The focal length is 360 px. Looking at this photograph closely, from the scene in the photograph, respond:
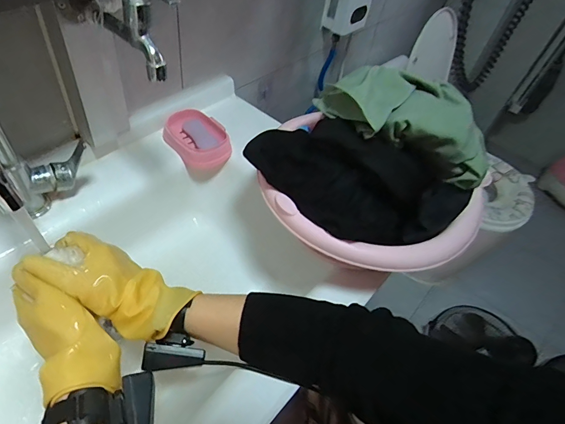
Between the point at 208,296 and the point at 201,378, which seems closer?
the point at 208,296

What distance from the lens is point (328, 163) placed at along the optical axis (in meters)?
0.436

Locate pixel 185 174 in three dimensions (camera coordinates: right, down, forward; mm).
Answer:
(-181, -69, 651)

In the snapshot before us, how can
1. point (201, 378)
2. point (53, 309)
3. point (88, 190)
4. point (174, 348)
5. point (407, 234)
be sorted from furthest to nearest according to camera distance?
point (88, 190)
point (201, 378)
point (407, 234)
point (174, 348)
point (53, 309)

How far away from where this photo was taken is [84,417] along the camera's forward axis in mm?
308

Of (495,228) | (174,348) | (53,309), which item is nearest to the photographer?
(53,309)

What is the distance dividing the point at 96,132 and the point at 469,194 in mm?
540

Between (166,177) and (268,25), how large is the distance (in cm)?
46.5

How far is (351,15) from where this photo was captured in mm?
937

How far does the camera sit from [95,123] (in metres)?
0.533

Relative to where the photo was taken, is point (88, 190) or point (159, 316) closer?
point (159, 316)

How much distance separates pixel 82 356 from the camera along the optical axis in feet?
1.110

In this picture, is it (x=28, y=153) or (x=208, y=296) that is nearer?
(x=208, y=296)

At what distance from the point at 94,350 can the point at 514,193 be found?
4.367 feet

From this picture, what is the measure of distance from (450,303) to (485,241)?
38.6 cm

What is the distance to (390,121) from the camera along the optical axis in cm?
42.4

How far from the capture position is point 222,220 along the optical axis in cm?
71.1

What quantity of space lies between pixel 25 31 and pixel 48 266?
0.309 meters

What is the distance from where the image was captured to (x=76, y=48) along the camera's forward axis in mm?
448

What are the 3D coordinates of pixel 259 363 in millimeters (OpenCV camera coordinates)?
(-27, 173, 408)

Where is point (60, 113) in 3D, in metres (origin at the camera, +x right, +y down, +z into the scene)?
(-0.347, -0.154, 0.531)

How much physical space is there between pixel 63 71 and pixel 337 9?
2.296 ft

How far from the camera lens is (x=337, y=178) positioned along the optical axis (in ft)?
1.427
